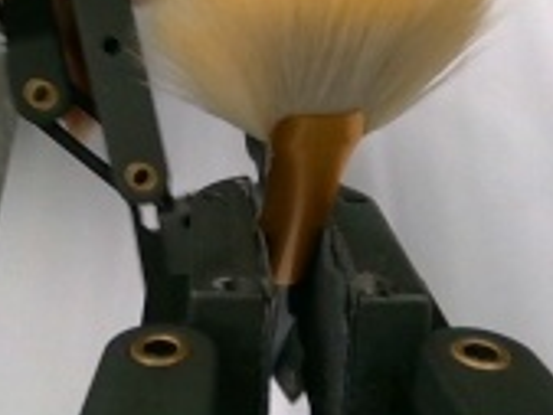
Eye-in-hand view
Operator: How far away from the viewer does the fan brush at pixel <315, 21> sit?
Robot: Maybe 7.7 centimetres.
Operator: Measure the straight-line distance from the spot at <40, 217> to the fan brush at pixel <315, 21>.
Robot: It comes to 22.6 centimetres.
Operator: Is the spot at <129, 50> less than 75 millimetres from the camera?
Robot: No.
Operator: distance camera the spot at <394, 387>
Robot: That's 7.8 centimetres.
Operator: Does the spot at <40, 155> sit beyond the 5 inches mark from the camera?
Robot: Yes.
